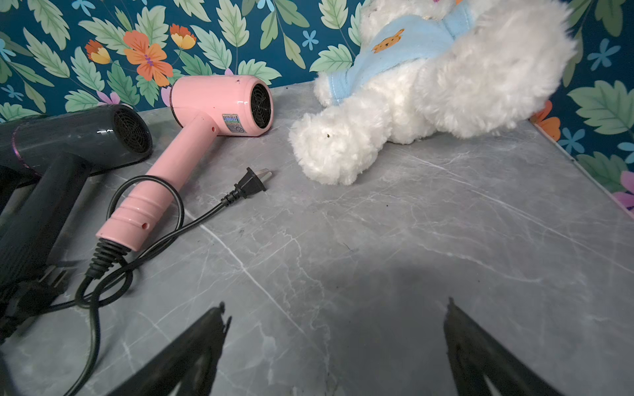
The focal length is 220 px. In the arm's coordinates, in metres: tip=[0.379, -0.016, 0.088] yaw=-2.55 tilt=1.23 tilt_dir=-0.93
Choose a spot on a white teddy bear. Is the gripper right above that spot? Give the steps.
White teddy bear: at (456, 69)
Going straight down, the gripper lands at: (344, 356)
Offset right in the image ≈ 0.095 m
Offset up in the image ≈ 0.134 m
Image right, in the arm's axes = (cos(yaw), sin(yaw)) = (cos(-2.55), sin(-2.55)) = (-0.830, -0.558)
Image up, in the arm's axes = (-sin(yaw), cos(yaw)) = (0.558, -0.830)
Move = offset right × image right + offset up × image up = 0.095 × (-0.830, -0.558) + 0.134 × (0.558, -0.830) = (-0.004, -0.164) m
New position = tip + move = (0.379, -0.016) + (-0.004, -0.164) = (0.375, -0.180) m
Length of the move = √((-0.004)² + (-0.164)²) = 0.164 m
Lined up (within 0.02 m)? 0.164 ≥ 0.02, so no
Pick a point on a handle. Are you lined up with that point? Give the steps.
Handle: at (135, 217)
Going straight down, the gripper lands at: (344, 356)
Offset right in the image ≈ -0.190 m
Offset up in the image ≈ 0.100 m
Image right, in the arm's axes = (cos(yaw), sin(yaw)) = (cos(-2.55), sin(-2.55)) = (-0.830, -0.558)
Image up, in the arm's axes = (-sin(yaw), cos(yaw)) = (0.558, -0.830)
Move = offset right × image right + offset up × image up = -0.190 × (-0.830, -0.558) + 0.100 × (0.558, -0.830) = (0.214, 0.023) m
New position = tip + move = (0.379, -0.016) + (0.214, 0.023) = (0.593, 0.007) m
Length of the move = √(0.214² + 0.023²) = 0.215 m
Lined up (within 0.02 m)? 0.215 ≥ 0.02, so no
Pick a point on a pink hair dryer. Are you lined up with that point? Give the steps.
Pink hair dryer: at (219, 105)
Going straight down, the gripper lands at: (344, 356)
Offset right in the image ≈ -0.134 m
Offset up in the image ≈ 0.227 m
Image right, in the arm's axes = (cos(yaw), sin(yaw)) = (cos(-2.55), sin(-2.55)) = (-0.830, -0.558)
Image up, in the arm's axes = (-sin(yaw), cos(yaw)) = (0.558, -0.830)
Move = offset right × image right + offset up × image up = -0.134 × (-0.830, -0.558) + 0.227 × (0.558, -0.830) = (0.238, -0.114) m
New position = tip + move = (0.379, -0.016) + (0.238, -0.114) = (0.617, -0.130) m
Length of the move = √(0.238² + (-0.114)²) = 0.264 m
Lined up (within 0.02 m)? 0.264 ≥ 0.02, so no
